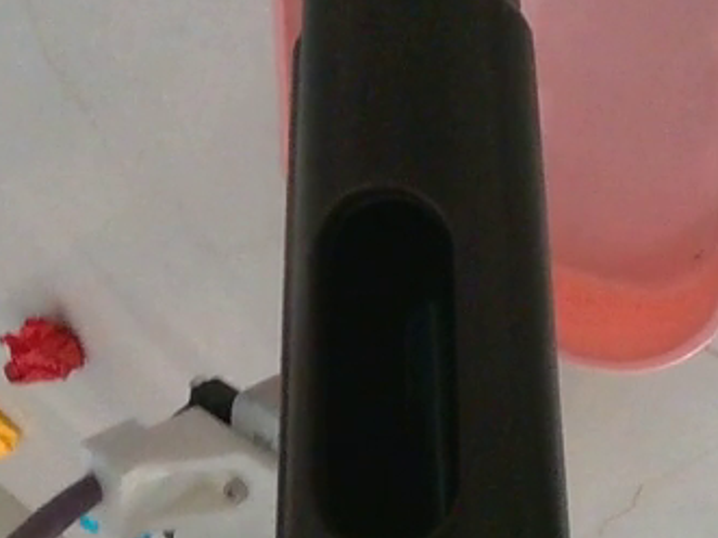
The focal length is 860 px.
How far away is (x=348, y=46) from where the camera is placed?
0.255 ft

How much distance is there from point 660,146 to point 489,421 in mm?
174

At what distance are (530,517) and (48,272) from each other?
0.434 meters

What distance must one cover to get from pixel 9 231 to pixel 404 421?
1.405 feet

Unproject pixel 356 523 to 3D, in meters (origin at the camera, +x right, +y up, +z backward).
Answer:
(0.000, -0.021, -0.069)

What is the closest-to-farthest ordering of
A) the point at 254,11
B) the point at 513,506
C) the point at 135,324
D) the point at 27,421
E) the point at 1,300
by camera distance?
the point at 513,506
the point at 254,11
the point at 135,324
the point at 1,300
the point at 27,421

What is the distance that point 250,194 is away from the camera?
32.9 centimetres

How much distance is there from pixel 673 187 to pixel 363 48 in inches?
6.80

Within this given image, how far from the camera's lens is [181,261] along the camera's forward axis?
0.386 meters

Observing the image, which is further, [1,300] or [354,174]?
[1,300]

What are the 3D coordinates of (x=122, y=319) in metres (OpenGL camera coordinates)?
(-0.122, -0.027, -0.452)

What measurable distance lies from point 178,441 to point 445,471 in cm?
13.1

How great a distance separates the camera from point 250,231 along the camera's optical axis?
0.344 m

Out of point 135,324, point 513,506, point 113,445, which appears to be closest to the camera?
point 513,506

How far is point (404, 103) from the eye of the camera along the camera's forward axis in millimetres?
75

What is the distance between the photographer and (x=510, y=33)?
80 millimetres

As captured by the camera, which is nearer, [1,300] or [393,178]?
[393,178]

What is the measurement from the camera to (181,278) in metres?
0.396

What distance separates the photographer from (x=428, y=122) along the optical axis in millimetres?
74

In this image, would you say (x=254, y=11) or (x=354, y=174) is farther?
(x=254, y=11)

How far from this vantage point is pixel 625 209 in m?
0.240

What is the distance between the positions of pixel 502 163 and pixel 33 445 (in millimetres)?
664

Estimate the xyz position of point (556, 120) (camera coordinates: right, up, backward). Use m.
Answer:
(0.055, 0.041, -0.235)
